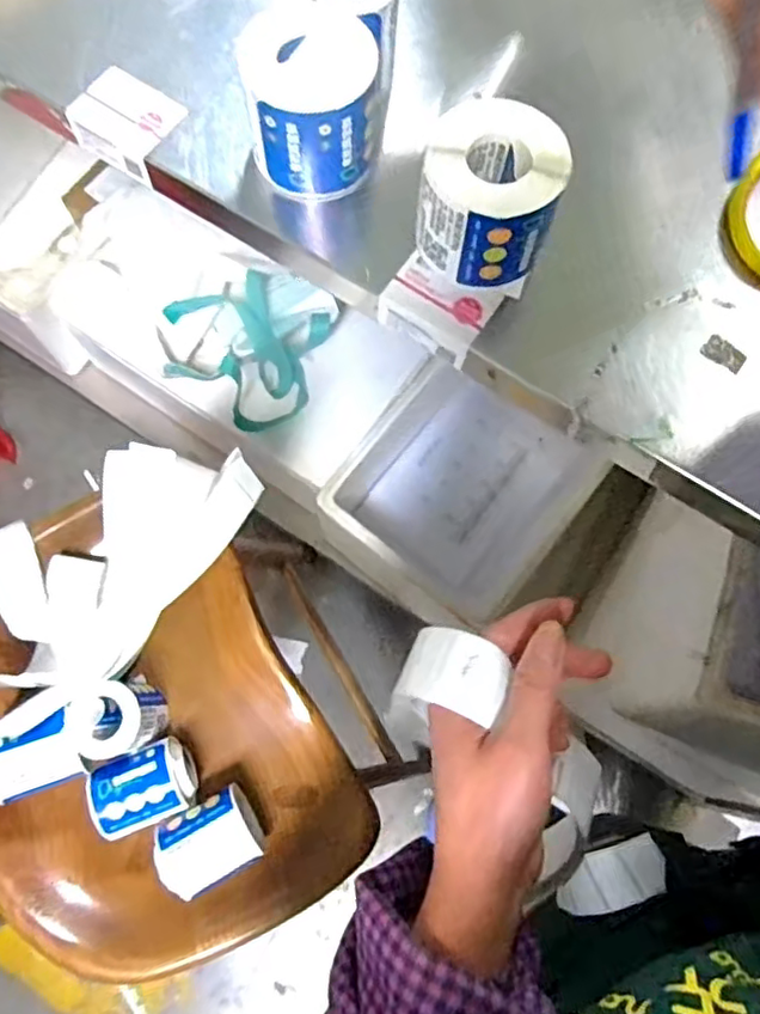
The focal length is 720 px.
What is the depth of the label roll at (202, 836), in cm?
55.1
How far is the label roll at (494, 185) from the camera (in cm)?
39.3
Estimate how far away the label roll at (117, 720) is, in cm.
57.1
